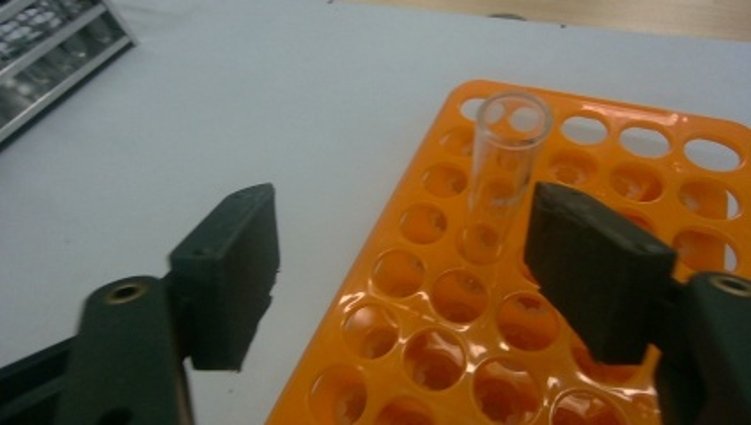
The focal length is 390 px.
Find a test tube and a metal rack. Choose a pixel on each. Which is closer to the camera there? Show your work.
Test tube: at (514, 117), depth ≈ 8.4 cm
Metal rack: at (61, 34), depth ≈ 31.3 cm
Depths: 8.4 < 31.3
Closer: test tube
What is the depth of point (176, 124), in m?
0.29
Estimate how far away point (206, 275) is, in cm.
6.7
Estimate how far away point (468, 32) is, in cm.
29.2
